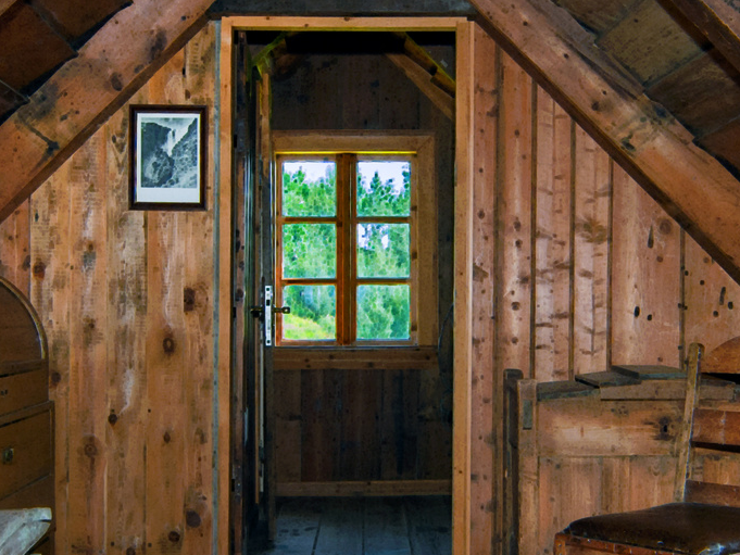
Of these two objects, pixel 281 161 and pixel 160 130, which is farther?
pixel 281 161

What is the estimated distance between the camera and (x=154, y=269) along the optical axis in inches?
131

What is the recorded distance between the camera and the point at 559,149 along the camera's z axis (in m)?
3.36

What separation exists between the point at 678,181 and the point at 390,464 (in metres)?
2.92

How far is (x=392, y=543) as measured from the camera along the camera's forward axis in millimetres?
4238

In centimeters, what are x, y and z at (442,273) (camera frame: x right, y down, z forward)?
(40, -2, 555)

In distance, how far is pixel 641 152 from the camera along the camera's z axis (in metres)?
3.00

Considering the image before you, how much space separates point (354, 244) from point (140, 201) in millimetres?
2469

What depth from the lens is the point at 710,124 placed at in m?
2.82

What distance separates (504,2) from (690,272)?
108cm

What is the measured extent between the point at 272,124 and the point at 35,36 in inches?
113

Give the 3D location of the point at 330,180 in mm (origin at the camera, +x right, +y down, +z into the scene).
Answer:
(-231, -555, 5748)

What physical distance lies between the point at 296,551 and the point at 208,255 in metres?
1.46

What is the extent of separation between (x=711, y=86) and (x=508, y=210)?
0.88 metres

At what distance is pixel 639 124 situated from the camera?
2985 millimetres

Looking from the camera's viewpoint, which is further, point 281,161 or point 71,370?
point 281,161

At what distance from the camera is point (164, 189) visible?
3325mm

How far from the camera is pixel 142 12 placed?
314 cm

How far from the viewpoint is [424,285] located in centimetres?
559

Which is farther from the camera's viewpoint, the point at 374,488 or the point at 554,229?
the point at 374,488

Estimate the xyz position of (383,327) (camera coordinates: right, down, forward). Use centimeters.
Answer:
(7, 29, 565)
